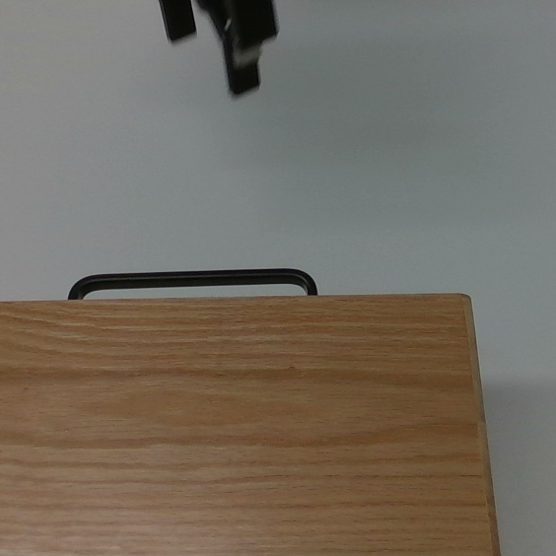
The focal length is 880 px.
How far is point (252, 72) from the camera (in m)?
0.567
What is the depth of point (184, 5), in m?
0.625
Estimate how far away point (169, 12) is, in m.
0.621
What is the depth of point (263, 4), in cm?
52.1
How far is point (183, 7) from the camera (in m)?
0.625
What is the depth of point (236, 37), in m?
0.527
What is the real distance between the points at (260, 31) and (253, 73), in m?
0.043
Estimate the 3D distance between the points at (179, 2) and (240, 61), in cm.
9.8
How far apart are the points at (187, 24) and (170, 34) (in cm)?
1.5
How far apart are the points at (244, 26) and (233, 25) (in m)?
0.008
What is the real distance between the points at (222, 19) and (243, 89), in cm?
5.5
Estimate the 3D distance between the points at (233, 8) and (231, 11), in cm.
0.4
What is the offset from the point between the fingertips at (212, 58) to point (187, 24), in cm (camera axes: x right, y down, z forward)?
-2.0, -3.0, 2.5
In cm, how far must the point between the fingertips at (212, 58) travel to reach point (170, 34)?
4.4
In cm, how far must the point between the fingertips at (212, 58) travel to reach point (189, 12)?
4.6
